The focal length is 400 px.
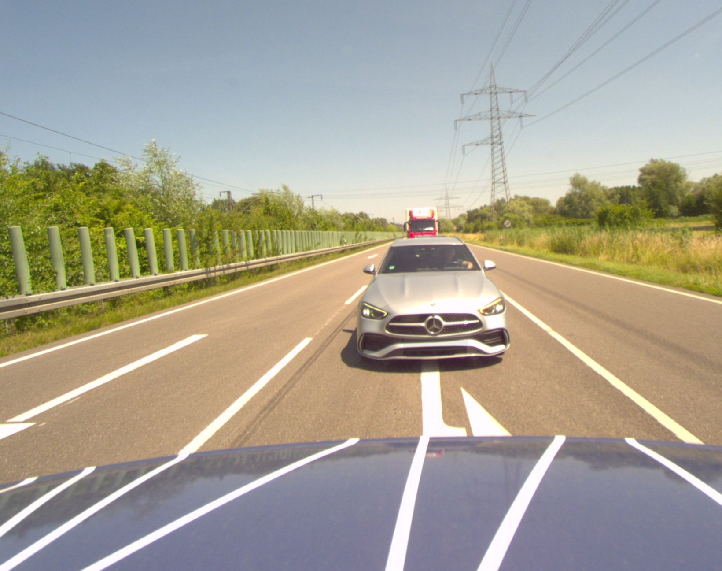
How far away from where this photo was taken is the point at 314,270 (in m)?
20.0

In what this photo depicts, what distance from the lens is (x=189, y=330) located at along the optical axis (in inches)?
328

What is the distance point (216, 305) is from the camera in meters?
11.2

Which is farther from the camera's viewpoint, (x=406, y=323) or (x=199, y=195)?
(x=199, y=195)

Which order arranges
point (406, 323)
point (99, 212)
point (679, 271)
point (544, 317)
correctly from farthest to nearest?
1. point (99, 212)
2. point (679, 271)
3. point (544, 317)
4. point (406, 323)

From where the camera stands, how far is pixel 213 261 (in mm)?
14300

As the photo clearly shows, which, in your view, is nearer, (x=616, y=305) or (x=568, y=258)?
(x=616, y=305)

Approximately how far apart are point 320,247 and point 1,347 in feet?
67.6

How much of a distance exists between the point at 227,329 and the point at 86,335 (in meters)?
2.42

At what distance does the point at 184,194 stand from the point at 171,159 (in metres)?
1.71

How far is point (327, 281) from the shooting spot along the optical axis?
1516cm

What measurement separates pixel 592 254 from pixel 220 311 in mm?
16132

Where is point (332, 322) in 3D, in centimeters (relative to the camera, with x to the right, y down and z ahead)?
(-48, 67, 801)

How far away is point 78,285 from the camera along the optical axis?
38.3 feet

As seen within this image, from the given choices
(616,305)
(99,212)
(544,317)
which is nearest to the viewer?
(544,317)

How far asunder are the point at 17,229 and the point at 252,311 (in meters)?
5.11

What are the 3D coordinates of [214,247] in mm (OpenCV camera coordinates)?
(-4785, -1360, 14478)

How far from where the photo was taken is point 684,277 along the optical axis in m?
10.5

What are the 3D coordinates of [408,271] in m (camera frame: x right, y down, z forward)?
(0.85, -0.26, 6.83)

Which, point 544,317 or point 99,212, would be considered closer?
point 544,317

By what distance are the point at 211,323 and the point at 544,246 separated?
23523 mm

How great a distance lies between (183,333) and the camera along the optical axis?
8.07 m

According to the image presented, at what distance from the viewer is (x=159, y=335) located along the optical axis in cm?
817
